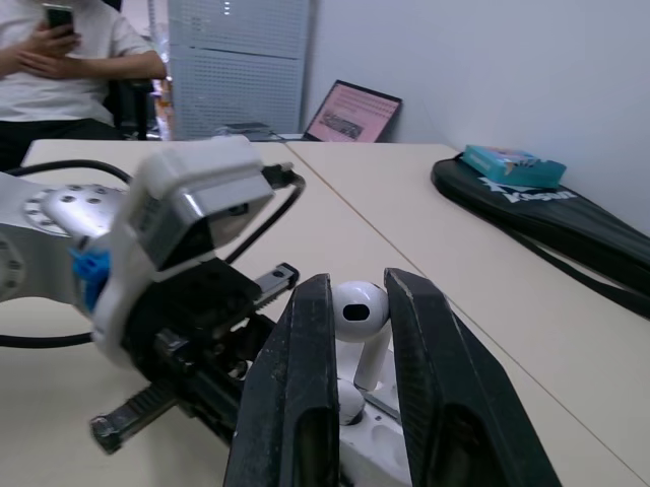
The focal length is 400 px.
If I'm looking through this camera, how far away is the white earbud located at (x=359, y=310)? In centimeters, please. Digits only.

9.6

what depth is the seated person located at (x=72, y=57) at
In centimeters, please. Digits only.

104.0

Checking: how far is the spot at pixel (x=46, y=291) from my camera right now? In centimeters, please. Digits only.

21.3

